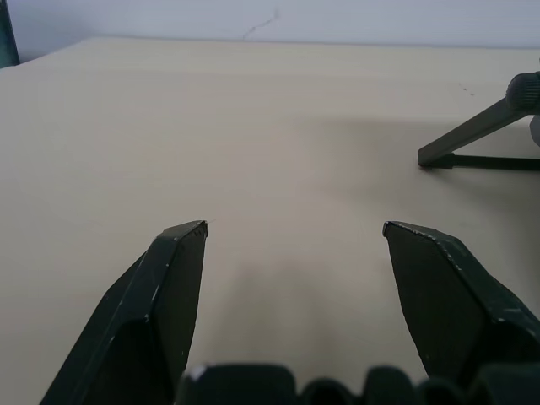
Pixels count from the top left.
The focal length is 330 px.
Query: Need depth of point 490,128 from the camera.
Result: roughly 147 mm
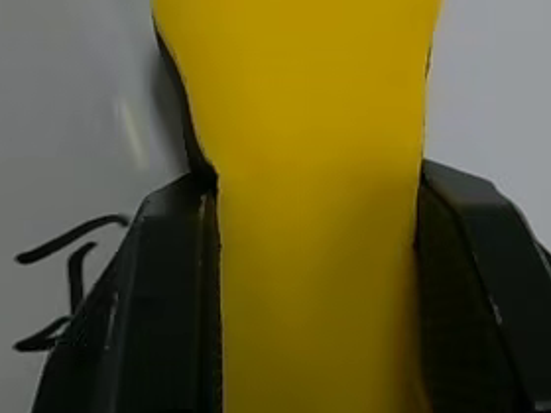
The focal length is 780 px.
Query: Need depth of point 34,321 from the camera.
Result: roughly 114 mm
